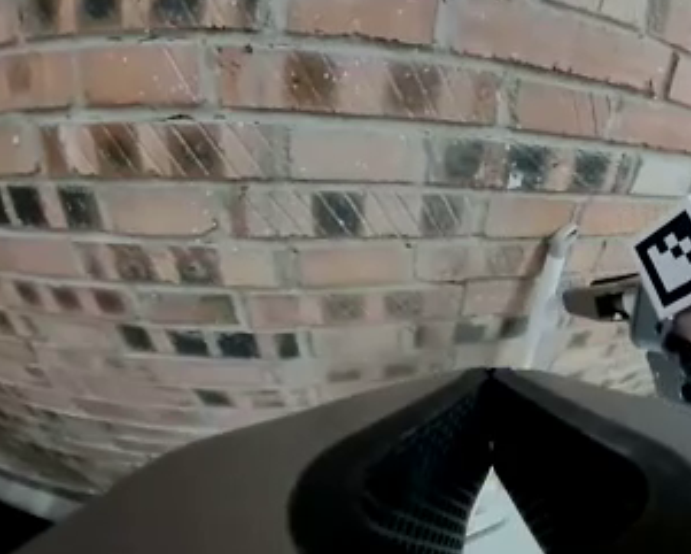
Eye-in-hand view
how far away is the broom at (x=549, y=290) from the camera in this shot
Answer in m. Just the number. 0.370
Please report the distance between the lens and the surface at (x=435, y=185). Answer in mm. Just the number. 309
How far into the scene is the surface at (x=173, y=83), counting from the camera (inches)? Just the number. 10.2
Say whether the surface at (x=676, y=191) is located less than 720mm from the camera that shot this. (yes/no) Yes.
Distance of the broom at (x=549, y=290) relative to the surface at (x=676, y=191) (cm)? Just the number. 22.5
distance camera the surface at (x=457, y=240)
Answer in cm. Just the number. 35.1
